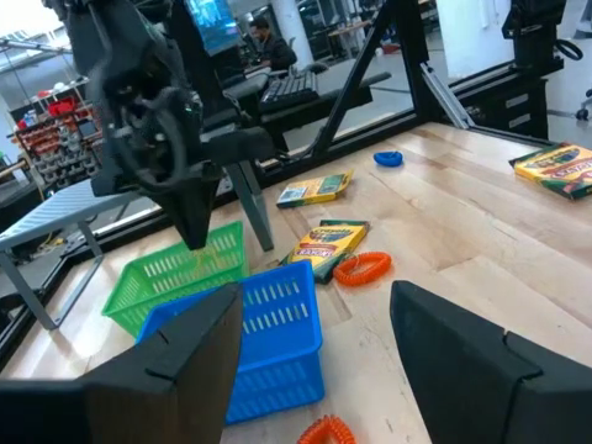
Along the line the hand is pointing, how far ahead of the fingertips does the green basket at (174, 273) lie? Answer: 34.2 centimetres
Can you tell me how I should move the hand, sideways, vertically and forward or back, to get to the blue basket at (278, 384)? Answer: left 1.4 centimetres, down 13.4 centimetres, forward 11.7 centimetres
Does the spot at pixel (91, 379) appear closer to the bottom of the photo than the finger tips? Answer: yes
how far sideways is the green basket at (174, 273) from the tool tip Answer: left 14.4 centimetres
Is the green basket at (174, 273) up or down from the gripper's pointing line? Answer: down
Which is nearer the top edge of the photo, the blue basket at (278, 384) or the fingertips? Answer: the fingertips
